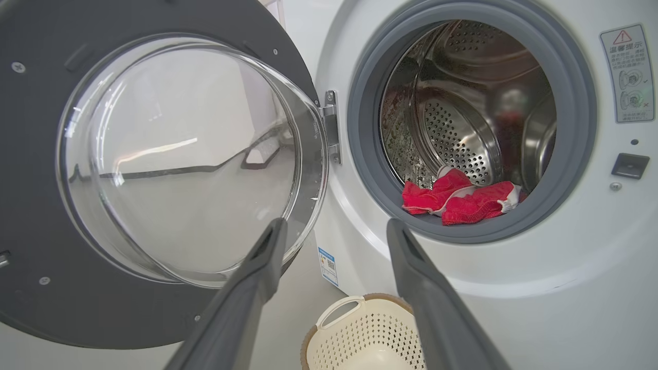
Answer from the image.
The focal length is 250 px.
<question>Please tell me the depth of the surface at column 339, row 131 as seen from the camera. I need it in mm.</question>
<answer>481 mm</answer>
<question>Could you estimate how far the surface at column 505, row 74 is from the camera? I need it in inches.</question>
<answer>20.6 in</answer>
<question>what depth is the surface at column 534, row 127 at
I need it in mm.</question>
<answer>531 mm</answer>
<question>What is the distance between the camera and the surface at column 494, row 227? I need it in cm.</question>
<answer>32.7 cm</answer>
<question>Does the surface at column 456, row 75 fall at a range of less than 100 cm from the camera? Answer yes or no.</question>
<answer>yes</answer>
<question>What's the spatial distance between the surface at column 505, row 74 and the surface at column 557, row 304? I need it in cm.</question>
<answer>46.3 cm</answer>
